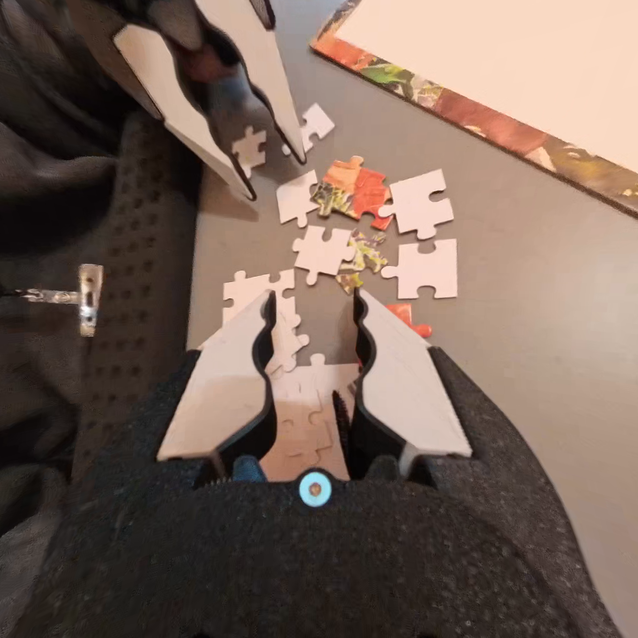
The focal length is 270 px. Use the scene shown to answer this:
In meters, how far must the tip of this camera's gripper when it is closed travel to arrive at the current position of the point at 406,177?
0.096

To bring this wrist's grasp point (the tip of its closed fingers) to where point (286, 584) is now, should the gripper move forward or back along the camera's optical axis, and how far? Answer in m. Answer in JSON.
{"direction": "back", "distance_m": 0.112}

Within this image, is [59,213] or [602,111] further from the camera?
[59,213]

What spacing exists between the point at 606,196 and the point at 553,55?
0.090 metres

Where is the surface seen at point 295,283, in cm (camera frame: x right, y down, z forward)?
(-1.6, -2.5, 18.8)

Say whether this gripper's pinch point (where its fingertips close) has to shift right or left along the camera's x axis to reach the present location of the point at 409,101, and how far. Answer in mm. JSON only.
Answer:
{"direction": "right", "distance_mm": 61}

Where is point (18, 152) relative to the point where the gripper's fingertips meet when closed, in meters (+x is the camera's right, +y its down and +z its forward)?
(-0.270, -0.135, 0.089)

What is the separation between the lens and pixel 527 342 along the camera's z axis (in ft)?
0.430

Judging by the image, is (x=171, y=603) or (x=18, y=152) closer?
(x=171, y=603)

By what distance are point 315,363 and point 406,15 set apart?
9.99 inches

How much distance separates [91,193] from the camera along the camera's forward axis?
291 millimetres

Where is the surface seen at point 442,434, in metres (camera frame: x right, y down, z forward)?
(0.030, 0.028, 0.065)

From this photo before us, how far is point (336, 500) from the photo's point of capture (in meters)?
0.050

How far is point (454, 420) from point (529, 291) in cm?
10.5

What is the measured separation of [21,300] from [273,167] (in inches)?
11.24

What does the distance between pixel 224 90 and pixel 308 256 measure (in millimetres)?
204

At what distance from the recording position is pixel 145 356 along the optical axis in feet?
0.676

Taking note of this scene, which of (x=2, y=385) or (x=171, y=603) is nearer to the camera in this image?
(x=171, y=603)

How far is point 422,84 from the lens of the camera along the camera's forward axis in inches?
6.95

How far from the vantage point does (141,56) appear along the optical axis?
0.150 meters

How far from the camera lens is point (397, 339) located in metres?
0.096

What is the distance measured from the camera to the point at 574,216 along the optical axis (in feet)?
0.435

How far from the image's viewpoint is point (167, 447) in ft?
0.206

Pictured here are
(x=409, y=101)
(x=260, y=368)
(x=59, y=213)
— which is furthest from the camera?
(x=59, y=213)

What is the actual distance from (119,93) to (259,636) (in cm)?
40.1

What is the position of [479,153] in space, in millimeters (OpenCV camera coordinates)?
(93, -96, 156)

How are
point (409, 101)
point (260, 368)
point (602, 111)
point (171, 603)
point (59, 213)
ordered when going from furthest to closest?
point (59, 213), point (409, 101), point (602, 111), point (260, 368), point (171, 603)
